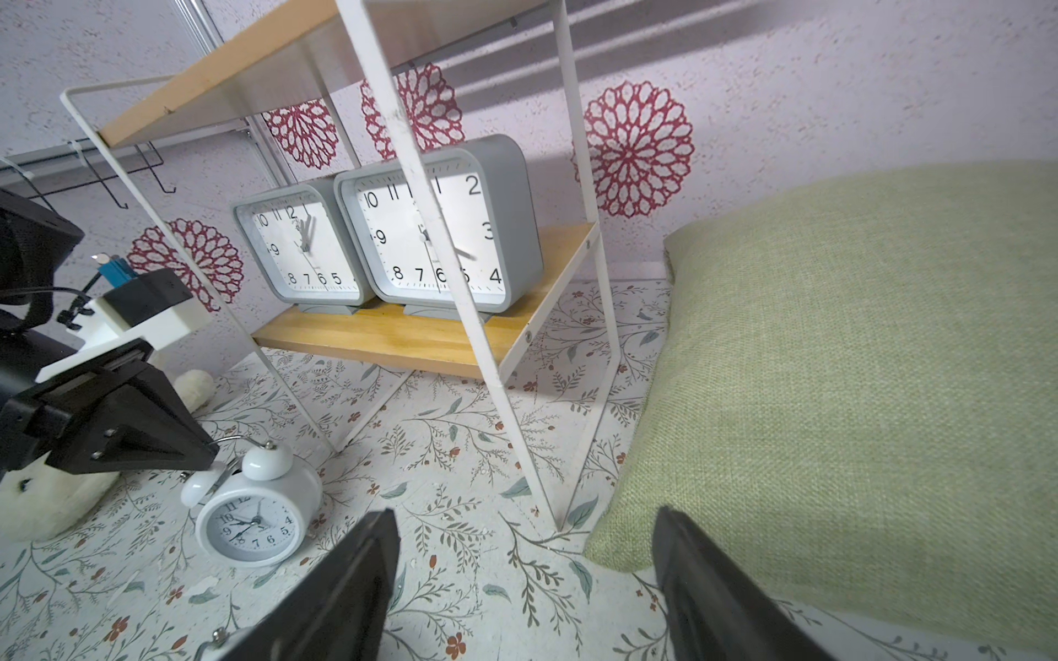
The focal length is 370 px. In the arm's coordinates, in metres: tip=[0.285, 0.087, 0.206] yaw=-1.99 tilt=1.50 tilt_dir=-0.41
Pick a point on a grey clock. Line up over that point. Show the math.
Grey clock: at (479, 177)
Going straight down, the gripper lands: below the image
Gap right in the image ≈ -0.013 m
Gap up in the image ≈ 0.162 m
Image right, in the arm's axes = (cos(yaw), sin(yaw)) = (cos(-1.99), sin(-1.99)) = (-0.407, -0.913)
Image up, in the arm's axes = (-sin(yaw), cos(yaw)) = (0.913, -0.407)
Move = gap right × image right + gap up × image up = -0.013 × (-0.407, -0.913) + 0.162 × (0.913, -0.407) = (0.153, -0.054) m
Target = tip + move = (0.285, 0.087) + (0.153, -0.054) = (0.438, 0.033) m
Length of the move = √(0.153² + (-0.054)²) = 0.162 m
Already lined up (within 0.02 m)? 0.162 ≥ 0.02, so no
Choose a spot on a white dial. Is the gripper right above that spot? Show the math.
White dial: at (292, 223)
Going straight down, the gripper lands: below the image
Gap right in the image ≈ -0.202 m
Gap up in the image ≈ 0.267 m
Image right, in the arm's axes = (cos(yaw), sin(yaw)) = (cos(-1.99), sin(-1.99)) = (-0.407, -0.913)
Image up, in the arm's axes = (-sin(yaw), cos(yaw)) = (0.913, -0.407)
Move = gap right × image right + gap up × image up = -0.202 × (-0.407, -0.913) + 0.267 × (0.913, -0.407) = (0.326, 0.076) m
Target = tip + move = (0.285, 0.087) + (0.326, 0.076) = (0.611, 0.163) m
Length of the move = √(0.326² + 0.076²) = 0.335 m
Lined up (within 0.02 m)? 0.335 ≥ 0.02, so no
